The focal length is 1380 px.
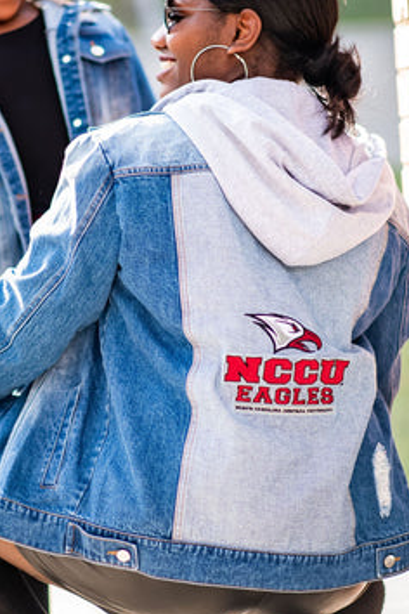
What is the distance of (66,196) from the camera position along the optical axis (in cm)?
223

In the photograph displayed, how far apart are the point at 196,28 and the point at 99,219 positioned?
41 cm

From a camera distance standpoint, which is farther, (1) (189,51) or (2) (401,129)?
(2) (401,129)

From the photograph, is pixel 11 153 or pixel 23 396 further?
pixel 11 153

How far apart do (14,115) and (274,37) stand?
3.18ft

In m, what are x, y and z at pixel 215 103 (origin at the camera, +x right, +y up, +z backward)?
(0.02, 0.33, -2.21)

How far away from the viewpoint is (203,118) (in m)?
2.20

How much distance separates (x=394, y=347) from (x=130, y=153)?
0.62 meters

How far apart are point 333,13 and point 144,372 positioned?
0.70 metres

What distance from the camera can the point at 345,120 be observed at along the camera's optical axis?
2350 millimetres

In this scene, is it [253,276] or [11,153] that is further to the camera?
[11,153]

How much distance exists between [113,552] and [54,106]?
1.33 m

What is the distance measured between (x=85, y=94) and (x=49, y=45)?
149 millimetres

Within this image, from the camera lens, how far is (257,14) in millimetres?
2323

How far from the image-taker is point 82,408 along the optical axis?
228 centimetres

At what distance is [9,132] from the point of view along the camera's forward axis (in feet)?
10.2

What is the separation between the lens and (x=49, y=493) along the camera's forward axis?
2.24 meters

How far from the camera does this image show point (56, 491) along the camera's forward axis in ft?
7.32

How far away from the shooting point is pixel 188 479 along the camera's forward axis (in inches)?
85.2

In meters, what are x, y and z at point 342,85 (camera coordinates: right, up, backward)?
(0.23, 0.37, -2.34)

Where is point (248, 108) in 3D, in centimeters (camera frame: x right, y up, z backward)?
(7, 32, -223)
